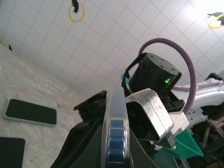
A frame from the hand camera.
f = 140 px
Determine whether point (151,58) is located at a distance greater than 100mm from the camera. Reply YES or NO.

YES

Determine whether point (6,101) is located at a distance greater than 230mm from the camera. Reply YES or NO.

YES

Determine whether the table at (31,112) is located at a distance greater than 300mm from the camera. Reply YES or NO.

YES

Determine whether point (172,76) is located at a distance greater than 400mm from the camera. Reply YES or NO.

NO

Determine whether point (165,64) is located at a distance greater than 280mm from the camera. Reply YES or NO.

NO

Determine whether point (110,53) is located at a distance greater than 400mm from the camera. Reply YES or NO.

YES

